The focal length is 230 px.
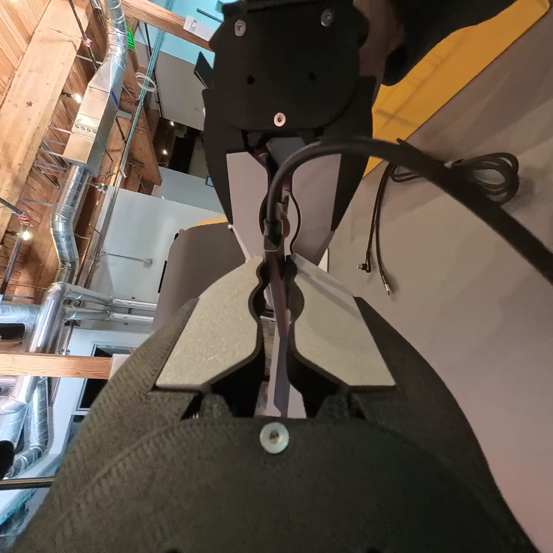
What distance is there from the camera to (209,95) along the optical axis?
4.85 inches

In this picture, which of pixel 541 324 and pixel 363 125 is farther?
pixel 541 324

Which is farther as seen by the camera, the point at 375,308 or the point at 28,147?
the point at 28,147

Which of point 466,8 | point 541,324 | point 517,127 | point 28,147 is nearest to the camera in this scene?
point 466,8

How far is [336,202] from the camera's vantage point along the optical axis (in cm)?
12.8

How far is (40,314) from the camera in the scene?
250.5cm

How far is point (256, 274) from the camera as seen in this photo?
0.108 meters

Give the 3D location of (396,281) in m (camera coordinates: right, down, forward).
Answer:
(0.168, 0.007, 0.326)

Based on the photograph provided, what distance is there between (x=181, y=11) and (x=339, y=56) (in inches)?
294.00

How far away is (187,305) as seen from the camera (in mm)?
90

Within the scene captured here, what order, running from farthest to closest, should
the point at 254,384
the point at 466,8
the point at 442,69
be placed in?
the point at 442,69
the point at 466,8
the point at 254,384

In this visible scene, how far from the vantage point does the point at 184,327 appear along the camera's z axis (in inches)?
3.17

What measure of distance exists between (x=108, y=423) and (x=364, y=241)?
42.0cm

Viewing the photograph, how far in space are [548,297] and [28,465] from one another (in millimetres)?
4243

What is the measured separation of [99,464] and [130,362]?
0.025 meters

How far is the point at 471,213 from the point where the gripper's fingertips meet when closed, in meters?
0.236

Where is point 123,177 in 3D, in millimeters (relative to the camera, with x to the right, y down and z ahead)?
(-3068, -1979, 4641)

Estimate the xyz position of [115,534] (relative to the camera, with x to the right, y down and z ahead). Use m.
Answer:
(-0.026, 0.042, 0.038)

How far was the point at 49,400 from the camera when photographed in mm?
3147

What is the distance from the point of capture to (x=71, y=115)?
3.722 meters

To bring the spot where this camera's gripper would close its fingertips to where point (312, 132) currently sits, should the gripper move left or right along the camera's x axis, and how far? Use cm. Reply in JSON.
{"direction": "right", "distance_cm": 1.8}

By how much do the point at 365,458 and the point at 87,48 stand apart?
5360 mm

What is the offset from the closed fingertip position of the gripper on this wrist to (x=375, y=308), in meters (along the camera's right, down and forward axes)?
(0.152, 0.059, 0.214)

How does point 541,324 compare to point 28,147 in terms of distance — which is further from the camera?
point 28,147

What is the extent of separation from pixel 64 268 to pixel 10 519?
285.7 cm

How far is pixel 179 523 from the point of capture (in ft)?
0.126

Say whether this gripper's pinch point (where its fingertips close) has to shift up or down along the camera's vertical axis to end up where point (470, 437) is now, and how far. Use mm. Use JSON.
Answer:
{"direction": "down", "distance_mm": 47}
